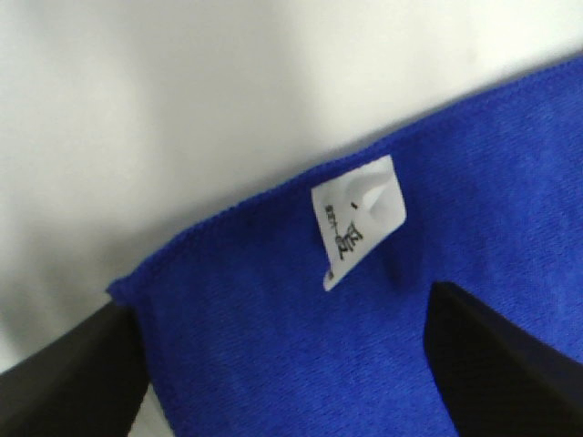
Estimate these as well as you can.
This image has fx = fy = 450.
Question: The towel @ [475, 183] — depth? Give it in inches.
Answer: The depth is 5.5 inches.

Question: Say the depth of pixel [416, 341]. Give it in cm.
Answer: About 14.6 centimeters from the camera.

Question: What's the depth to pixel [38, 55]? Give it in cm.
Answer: Maybe 10.7 centimeters.

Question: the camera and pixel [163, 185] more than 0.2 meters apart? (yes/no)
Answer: no

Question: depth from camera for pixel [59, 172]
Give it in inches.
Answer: About 4.5 inches.

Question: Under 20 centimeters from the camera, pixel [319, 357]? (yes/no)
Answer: yes

